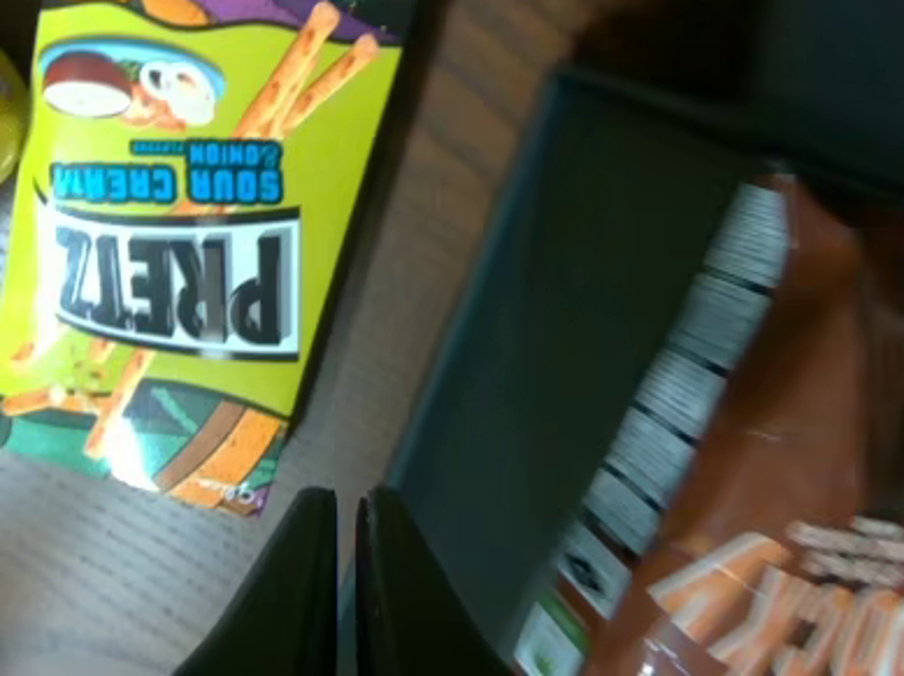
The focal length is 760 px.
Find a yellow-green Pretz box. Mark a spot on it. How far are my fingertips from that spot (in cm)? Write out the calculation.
Where the fingertips would meet: pixel (333, 525), depth ~ 9.5 cm
Yellow-green Pretz box: pixel (228, 12), depth ~ 16.0 cm
Ahead = object depth - fingertip depth = 16.0 - 9.5 = 6.5 cm
Right of the fingertips ~ -2.3 cm
Down from the fingertips ~ -8.6 cm
Distance = sqrt(ahead**2 + right**2 + down**2) = sqrt(6.5**2 + (-2.3)**2 + (-8.6)**2) = 11.0 cm
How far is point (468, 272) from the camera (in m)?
0.20
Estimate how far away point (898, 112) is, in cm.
17.5
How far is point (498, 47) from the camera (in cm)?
18.3
